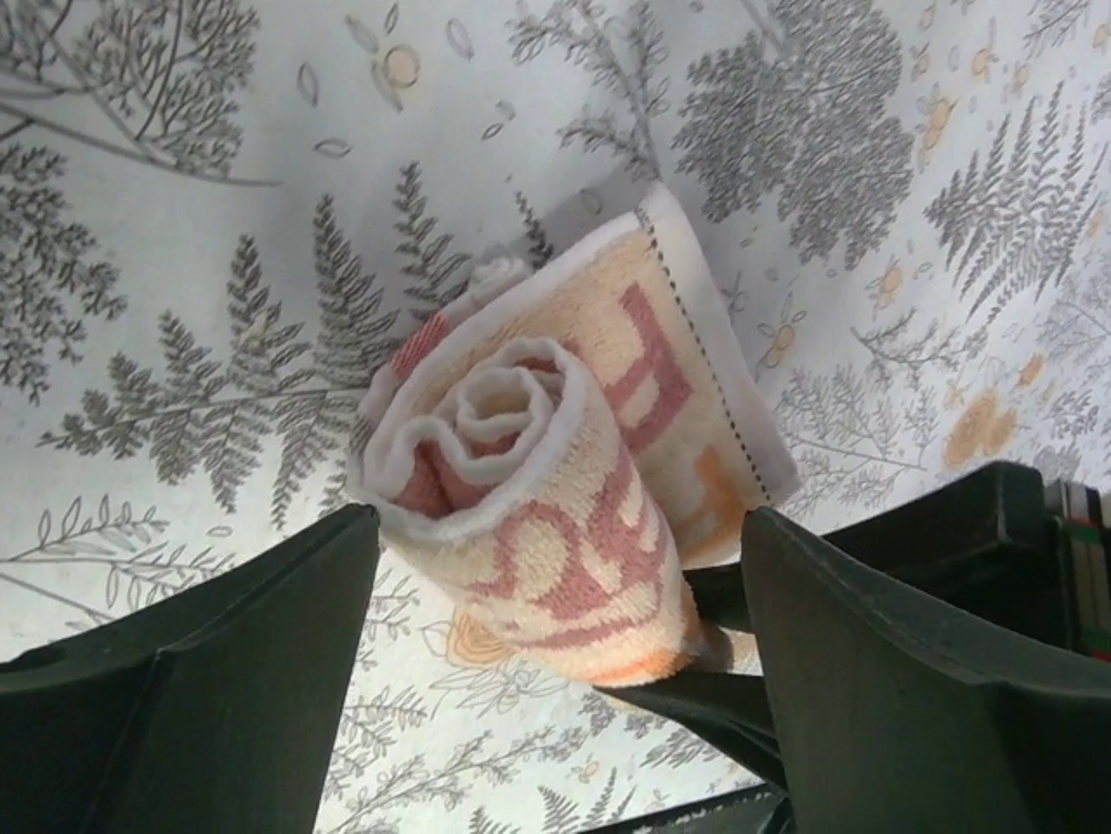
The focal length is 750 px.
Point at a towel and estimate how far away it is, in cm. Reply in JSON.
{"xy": [570, 456], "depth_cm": 15.4}
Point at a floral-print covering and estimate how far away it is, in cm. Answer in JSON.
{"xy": [176, 191], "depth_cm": 13.5}
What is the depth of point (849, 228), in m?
0.26
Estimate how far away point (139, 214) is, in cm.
13.3
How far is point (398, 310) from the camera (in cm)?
17.1
